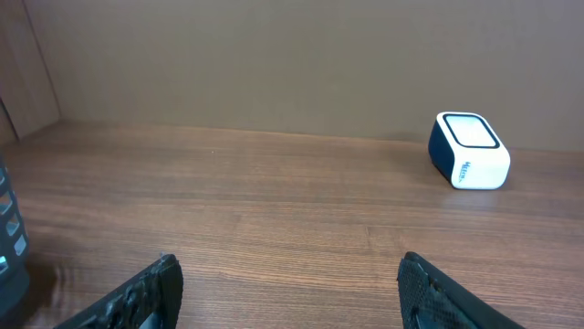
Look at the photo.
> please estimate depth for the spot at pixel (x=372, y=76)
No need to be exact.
The depth of the spot at pixel (x=372, y=76) is 56 centimeters.
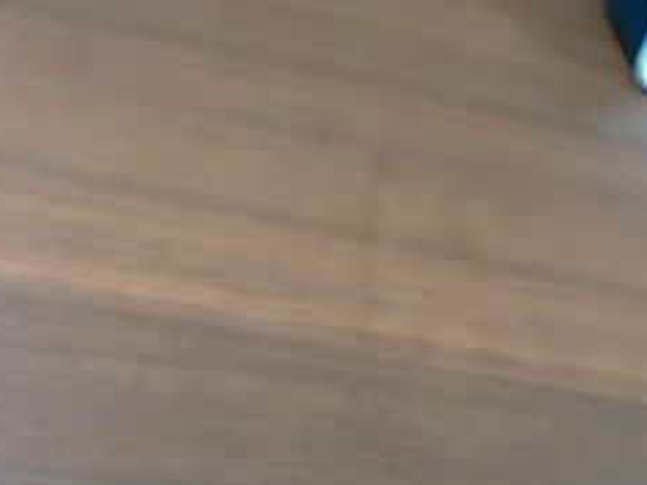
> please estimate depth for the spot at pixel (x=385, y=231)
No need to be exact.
The depth of the spot at pixel (x=385, y=231) is 34 centimeters.
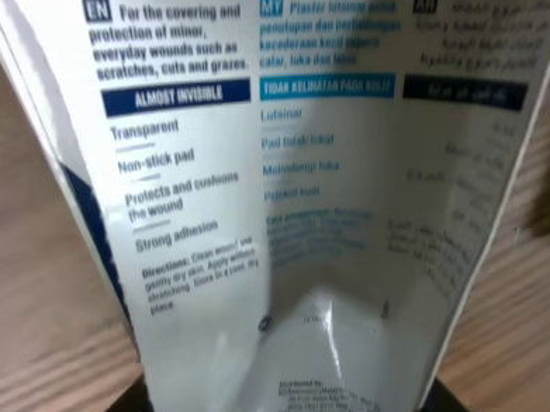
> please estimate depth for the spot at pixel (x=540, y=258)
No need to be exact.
The depth of the spot at pixel (x=540, y=258) is 19 centimeters.
